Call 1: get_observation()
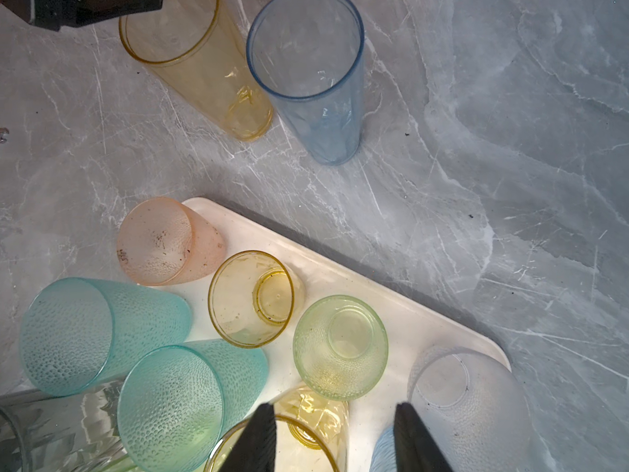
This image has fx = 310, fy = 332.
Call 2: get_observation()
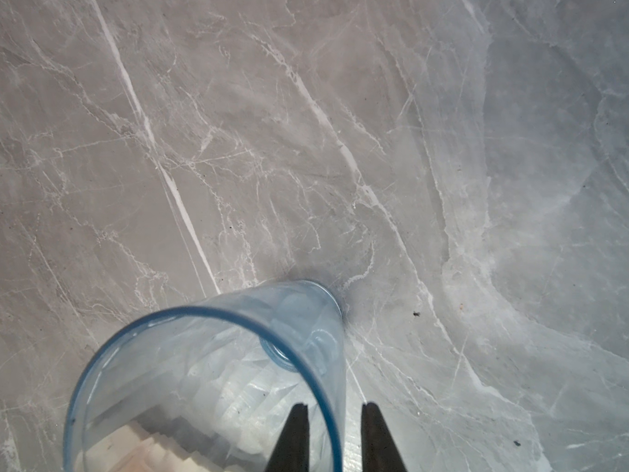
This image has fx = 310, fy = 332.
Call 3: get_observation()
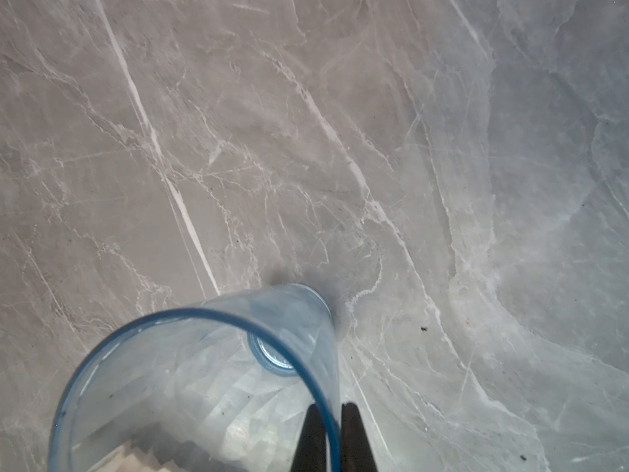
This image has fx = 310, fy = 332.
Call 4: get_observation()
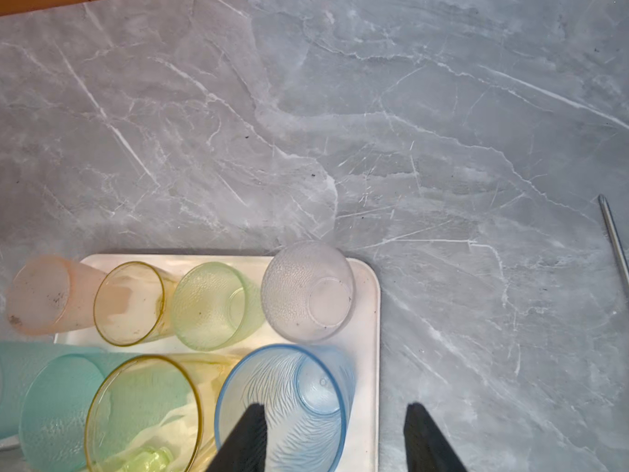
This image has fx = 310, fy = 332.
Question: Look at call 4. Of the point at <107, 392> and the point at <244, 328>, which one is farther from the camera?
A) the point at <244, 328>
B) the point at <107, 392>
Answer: A

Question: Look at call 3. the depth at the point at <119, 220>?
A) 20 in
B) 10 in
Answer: B

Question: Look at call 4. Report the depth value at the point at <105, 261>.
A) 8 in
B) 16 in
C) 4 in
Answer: B

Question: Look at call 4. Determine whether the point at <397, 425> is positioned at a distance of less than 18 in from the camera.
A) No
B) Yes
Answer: B

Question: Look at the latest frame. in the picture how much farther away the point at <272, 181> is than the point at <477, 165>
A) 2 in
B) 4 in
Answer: A

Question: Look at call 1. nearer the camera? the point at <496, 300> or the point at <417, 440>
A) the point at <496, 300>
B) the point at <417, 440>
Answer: B

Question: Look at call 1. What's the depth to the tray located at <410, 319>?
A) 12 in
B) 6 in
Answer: A

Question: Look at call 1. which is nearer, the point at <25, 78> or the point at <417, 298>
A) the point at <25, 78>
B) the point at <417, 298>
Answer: B

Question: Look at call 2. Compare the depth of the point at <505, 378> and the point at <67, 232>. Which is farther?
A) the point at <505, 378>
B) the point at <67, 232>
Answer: B

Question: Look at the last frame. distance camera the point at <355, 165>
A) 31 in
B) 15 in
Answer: B

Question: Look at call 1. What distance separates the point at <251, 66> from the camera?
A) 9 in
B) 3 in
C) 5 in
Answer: A

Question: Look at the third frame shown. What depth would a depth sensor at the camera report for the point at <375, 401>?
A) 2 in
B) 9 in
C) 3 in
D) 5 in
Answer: B

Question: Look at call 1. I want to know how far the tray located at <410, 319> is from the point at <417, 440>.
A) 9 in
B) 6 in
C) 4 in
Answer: A

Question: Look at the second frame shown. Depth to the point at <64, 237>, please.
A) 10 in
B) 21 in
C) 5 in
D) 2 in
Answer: A

